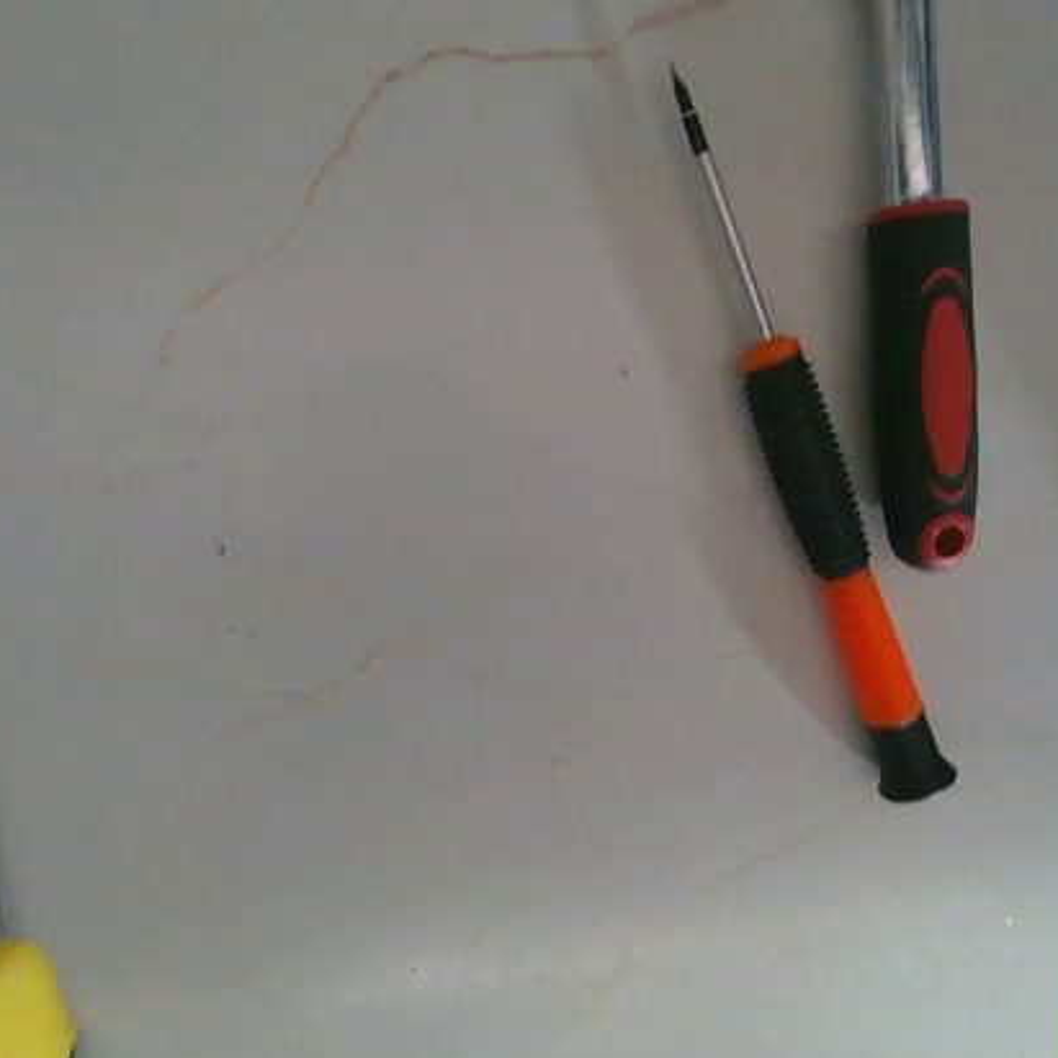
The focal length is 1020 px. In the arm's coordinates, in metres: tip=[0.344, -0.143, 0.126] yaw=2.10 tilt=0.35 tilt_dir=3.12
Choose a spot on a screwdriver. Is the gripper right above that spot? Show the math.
Screwdriver: at (783, 392)
Where the gripper would land: (466, 716)
Error right in the image ~ 0.059 m
Error up in the image ~ 0.061 m
Image right, in the arm's axes = (cos(yaw), sin(yaw)) = (cos(2.10), sin(2.10)) = (-0.505, 0.863)
Image up, in the arm's axes = (-sin(yaw), cos(yaw)) = (-0.863, -0.505)
Move = error right * image right + error up * image up = 0.059 * (-0.505, 0.863) + 0.061 * (-0.863, -0.505) = (-0.082, 0.020) m
New position = tip + move = (0.344, -0.143) + (-0.082, 0.020) = (0.262, -0.123) m
Length of the move = sqrt((-0.082)**2 + 0.020**2) = 0.084 m
Lined up (within 0.02 m)? 0.084 >= 0.02, so no
